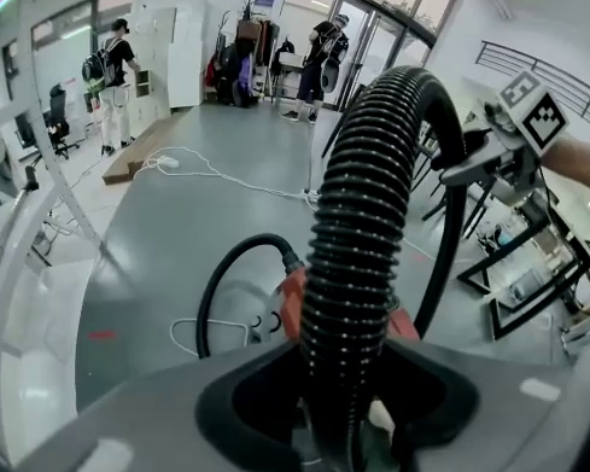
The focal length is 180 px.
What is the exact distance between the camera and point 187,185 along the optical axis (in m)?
1.114

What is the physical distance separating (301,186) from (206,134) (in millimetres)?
1214

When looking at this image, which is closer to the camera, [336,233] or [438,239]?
[336,233]

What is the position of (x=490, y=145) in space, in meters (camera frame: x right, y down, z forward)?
(0.240, -0.125, 0.138)

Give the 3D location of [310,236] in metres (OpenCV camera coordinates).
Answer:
(0.083, 0.000, 0.981)

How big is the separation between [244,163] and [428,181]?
7.265 feet

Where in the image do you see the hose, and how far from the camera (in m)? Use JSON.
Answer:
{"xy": [357, 240], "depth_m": 0.074}

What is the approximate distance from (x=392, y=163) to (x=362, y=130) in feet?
0.074

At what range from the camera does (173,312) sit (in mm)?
624

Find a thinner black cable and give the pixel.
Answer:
(215, 275)

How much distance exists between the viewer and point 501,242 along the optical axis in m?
1.215

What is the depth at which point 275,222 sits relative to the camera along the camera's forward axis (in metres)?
1.010

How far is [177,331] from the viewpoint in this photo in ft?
1.912

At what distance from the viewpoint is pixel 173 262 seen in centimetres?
76.0

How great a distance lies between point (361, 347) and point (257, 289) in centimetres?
72.3

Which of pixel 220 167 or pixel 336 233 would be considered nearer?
pixel 336 233

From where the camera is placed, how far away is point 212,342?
1.910 feet

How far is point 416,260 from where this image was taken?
979 mm

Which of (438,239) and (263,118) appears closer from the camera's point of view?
(438,239)
